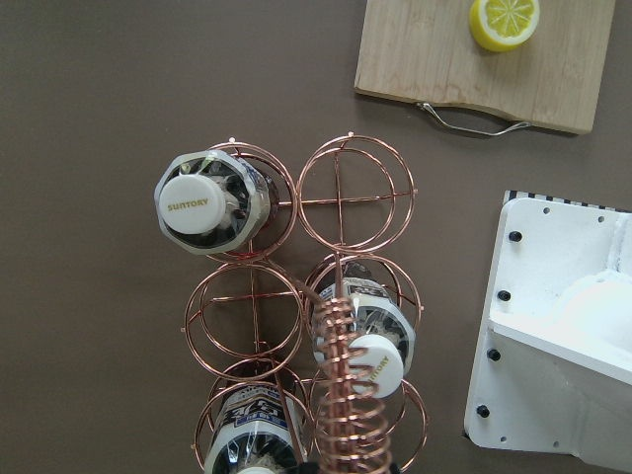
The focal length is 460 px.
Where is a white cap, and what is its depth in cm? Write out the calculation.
Pixel: (192, 201)
Edges: (159, 203), (225, 203)
Size in the image = 225 - 159 = 66 px
True size ~ 3.4 cm
Depth = focal length * true size / size in the image = 460 * 3.4 / 66 = 23.7 cm
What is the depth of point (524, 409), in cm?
45.8
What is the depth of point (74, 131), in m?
0.42
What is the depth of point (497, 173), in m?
0.46
